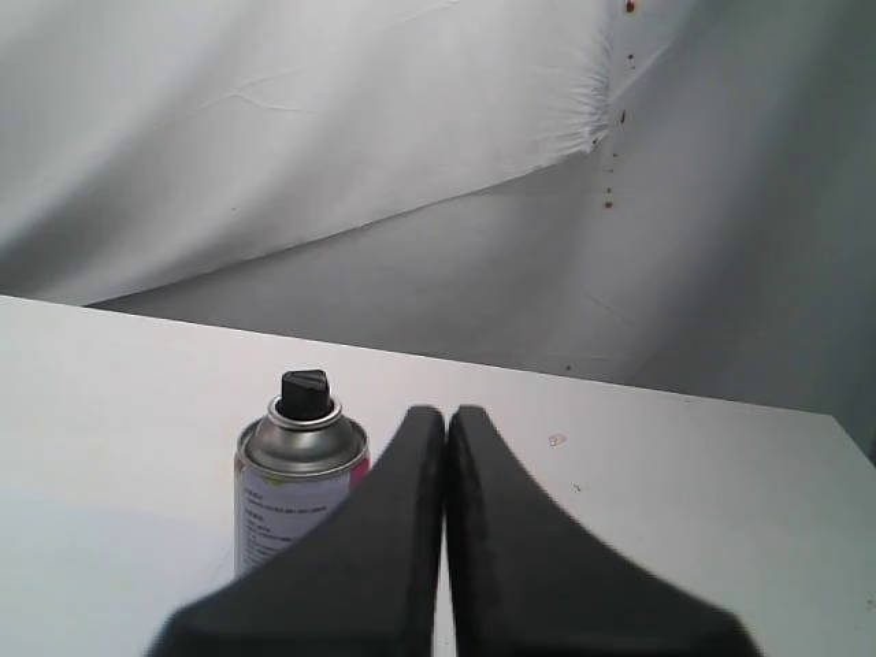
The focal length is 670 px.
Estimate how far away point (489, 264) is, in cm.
100.5
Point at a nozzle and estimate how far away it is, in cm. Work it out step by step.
Location: (303, 389)
Opposite edges: (304, 370), (304, 420)
Span in the image = 420 - 370 = 50 px
Actual span ~ 2.2 cm
Distance = focal length * actual span / span in the image = 670 * 2.2 / 50 = 29.5 cm
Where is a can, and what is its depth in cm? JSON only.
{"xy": [297, 498], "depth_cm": 28.2}
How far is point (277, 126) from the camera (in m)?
0.947
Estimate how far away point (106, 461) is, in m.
0.490
